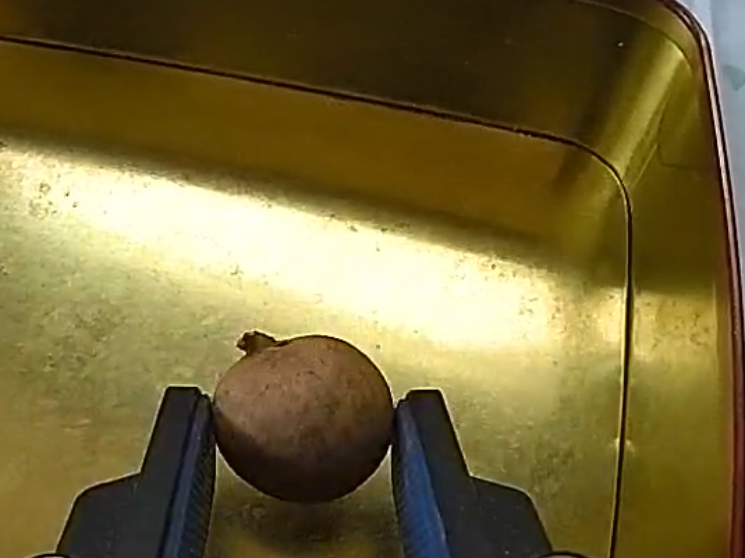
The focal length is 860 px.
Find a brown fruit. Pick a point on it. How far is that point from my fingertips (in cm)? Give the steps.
Where the fingertips would meet: pixel (305, 433), depth ~ 12.9 cm
Brown fruit: pixel (305, 409), depth ~ 11.0 cm
Forward = object depth - fingertip depth = 11.0 - 12.9 = -1.9 cm
Right of the fingertips ~ 0.0 cm
Down from the fingertips ~ -0.9 cm
Total distance = sqrt(forward**2 + right**2 + down**2) = sqrt((-1.9)**2 + 0.0**2 + (-0.9)**2) = 2.1 cm
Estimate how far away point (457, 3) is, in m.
0.153
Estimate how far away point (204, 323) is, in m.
0.156
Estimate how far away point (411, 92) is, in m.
0.176
